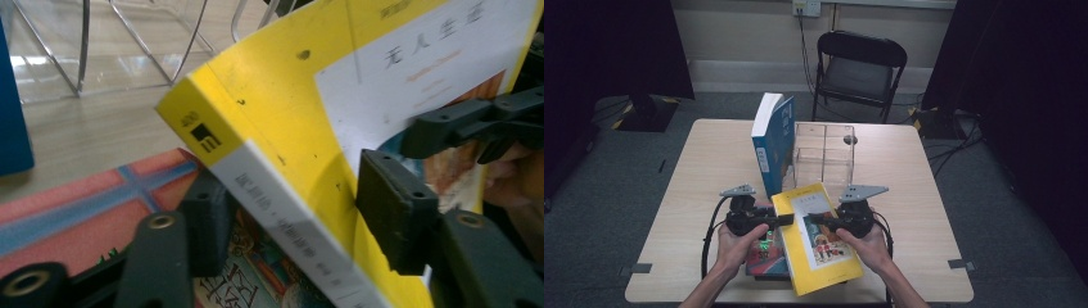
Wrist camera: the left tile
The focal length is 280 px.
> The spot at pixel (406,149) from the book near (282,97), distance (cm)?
Roughly 9.1 centimetres.
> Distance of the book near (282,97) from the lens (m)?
Estimated at 0.105 metres.
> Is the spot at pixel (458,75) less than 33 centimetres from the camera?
Yes.
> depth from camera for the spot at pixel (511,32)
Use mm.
Somewhere near 147 millimetres.
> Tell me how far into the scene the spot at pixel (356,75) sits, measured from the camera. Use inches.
It's about 4.9 inches away.
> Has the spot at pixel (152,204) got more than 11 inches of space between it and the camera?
No.
